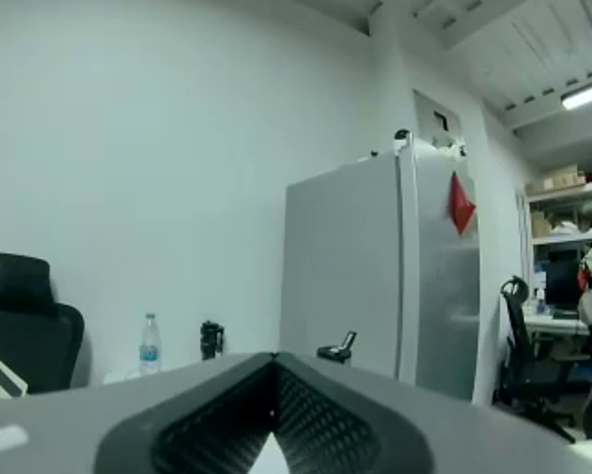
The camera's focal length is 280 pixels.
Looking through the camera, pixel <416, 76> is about 140.6 centimetres away.
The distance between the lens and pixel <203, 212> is 101.4 centimetres.
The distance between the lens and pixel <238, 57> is 112.2 centimetres.
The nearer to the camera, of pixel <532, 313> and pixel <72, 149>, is pixel <72, 149>.
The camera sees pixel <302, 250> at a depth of 97.3 centimetres.
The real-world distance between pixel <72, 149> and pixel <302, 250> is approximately 91.5 centimetres.
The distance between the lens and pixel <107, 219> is 84.8 centimetres.
